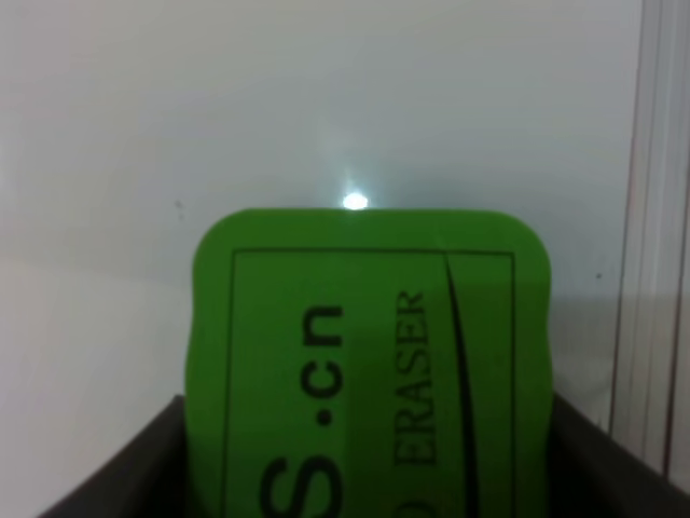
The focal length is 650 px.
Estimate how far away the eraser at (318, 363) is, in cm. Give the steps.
Real size ≈ 5.3 cm
Opposite edges: (187, 363), (550, 363)
Size in the image = 550 - 187 = 363 px
Depth = focal length · real size / size in the image = 650 · 5.3 / 363 = 9.5 cm
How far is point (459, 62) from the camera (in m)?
0.15
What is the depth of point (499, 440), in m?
0.10
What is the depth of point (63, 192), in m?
0.16
